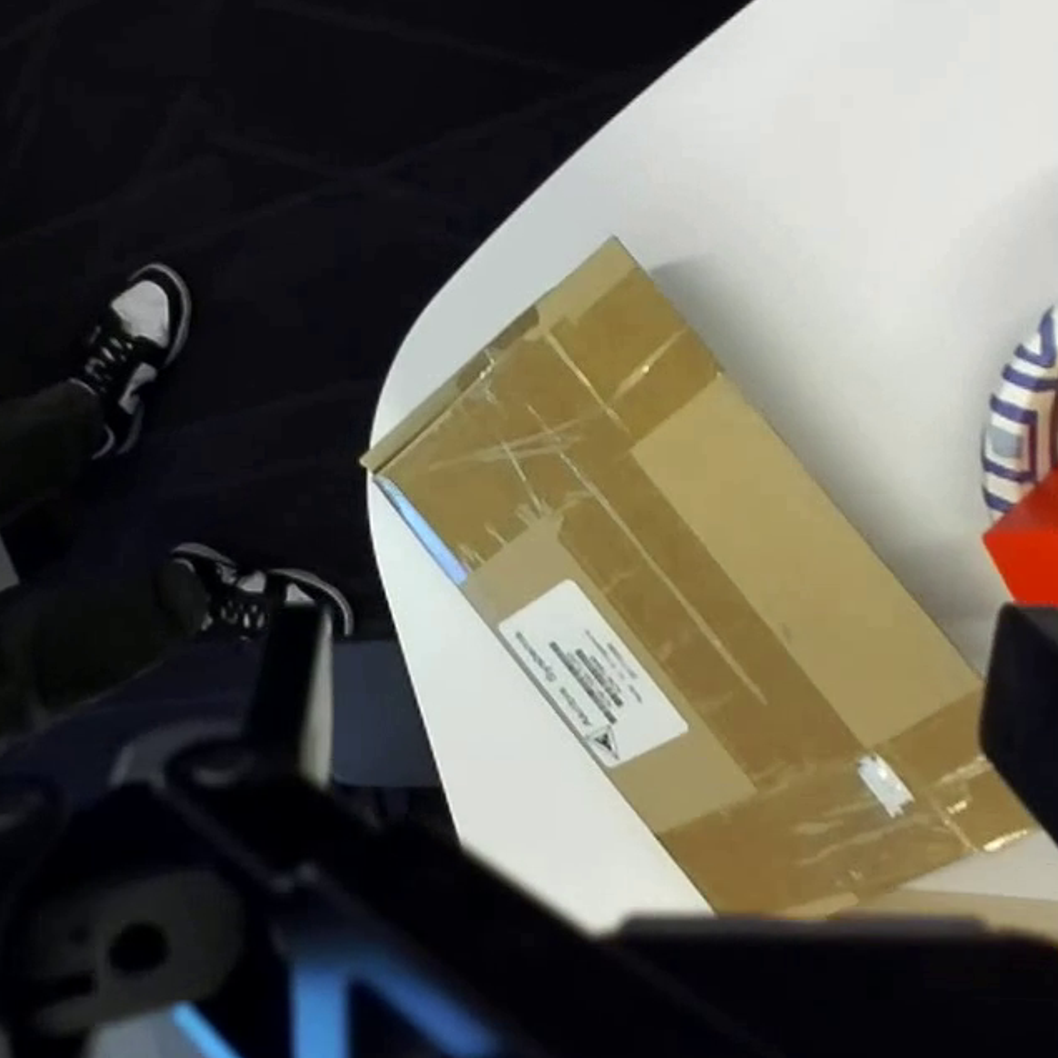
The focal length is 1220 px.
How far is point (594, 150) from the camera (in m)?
0.484
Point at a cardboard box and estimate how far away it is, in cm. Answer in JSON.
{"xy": [766, 692], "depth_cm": 46.1}
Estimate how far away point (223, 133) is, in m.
1.482
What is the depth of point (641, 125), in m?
0.472
